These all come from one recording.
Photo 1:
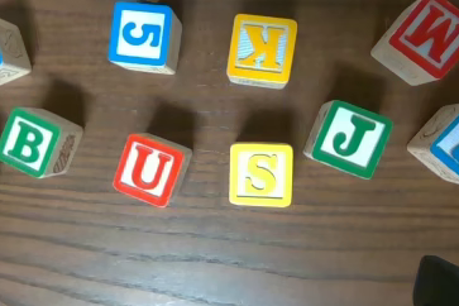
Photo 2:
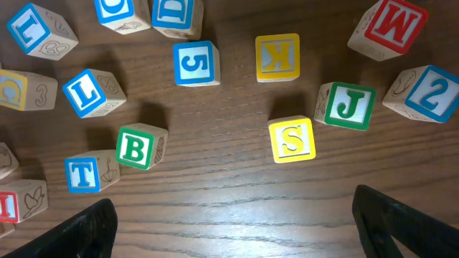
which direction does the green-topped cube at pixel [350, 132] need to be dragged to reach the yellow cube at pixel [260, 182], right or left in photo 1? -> Left
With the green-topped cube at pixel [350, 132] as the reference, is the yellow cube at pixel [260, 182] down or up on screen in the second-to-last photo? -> Down
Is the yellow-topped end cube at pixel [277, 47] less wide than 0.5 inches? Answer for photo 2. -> No
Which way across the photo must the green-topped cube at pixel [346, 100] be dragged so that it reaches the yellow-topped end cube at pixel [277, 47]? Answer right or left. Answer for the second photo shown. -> Left
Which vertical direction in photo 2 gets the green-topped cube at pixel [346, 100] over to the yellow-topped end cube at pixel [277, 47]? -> Up
